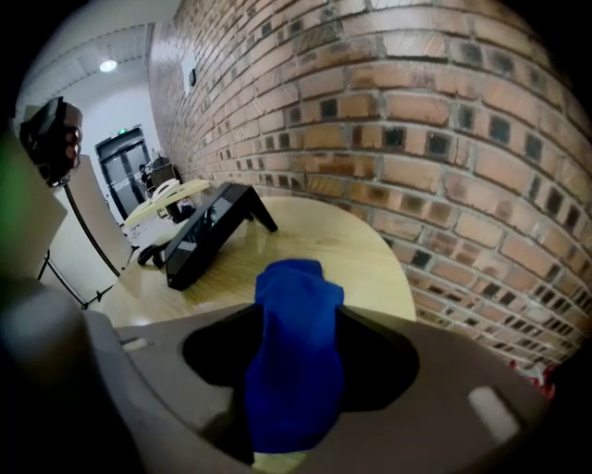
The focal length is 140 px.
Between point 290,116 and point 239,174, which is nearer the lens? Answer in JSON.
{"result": "point 290,116"}
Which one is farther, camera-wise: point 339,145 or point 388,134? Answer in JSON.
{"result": "point 339,145"}
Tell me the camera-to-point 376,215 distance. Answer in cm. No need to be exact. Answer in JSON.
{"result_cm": 30}
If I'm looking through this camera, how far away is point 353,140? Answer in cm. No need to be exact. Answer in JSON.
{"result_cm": 25}
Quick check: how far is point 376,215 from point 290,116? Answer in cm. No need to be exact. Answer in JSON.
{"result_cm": 34}
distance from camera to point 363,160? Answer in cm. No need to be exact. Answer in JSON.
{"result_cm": 26}
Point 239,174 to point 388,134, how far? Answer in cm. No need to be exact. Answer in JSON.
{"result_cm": 62}
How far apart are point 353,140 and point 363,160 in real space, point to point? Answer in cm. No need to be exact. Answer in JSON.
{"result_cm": 5}
